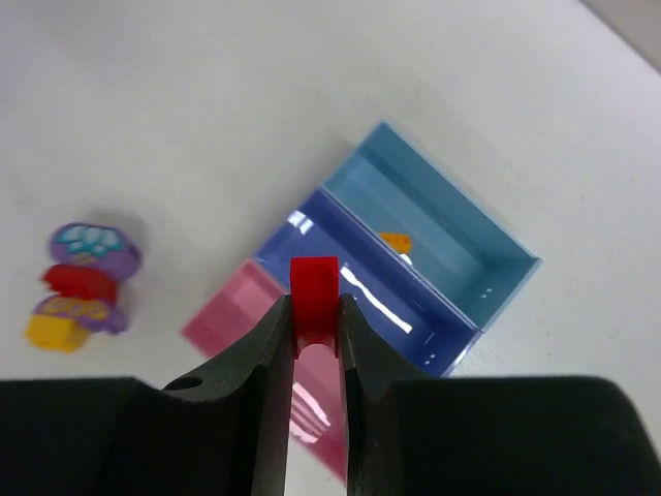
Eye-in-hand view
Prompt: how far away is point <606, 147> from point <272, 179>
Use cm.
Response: about 33 cm

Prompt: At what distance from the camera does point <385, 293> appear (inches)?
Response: about 15 in

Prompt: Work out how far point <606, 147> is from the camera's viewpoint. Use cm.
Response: about 40 cm

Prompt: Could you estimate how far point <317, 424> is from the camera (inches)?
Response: about 14 in

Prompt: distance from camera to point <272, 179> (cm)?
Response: about 38 cm

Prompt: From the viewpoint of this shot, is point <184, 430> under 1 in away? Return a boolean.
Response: false

